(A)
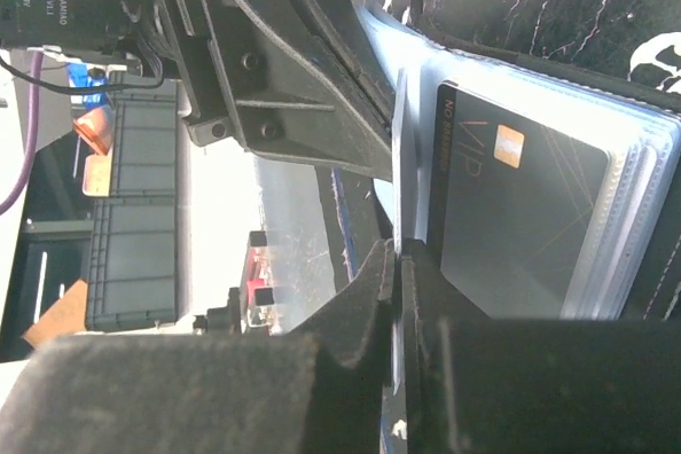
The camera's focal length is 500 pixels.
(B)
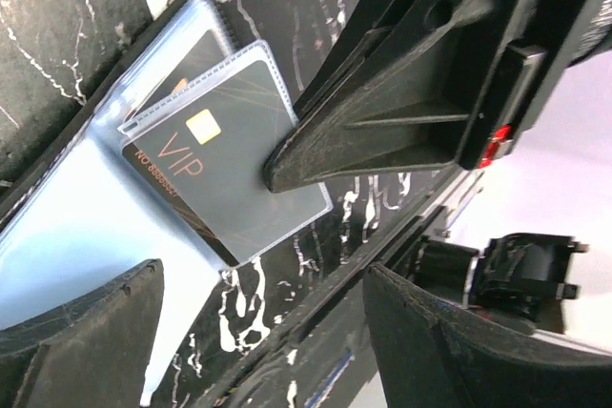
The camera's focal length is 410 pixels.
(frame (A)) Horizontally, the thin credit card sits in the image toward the right.
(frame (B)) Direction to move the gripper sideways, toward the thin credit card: left.
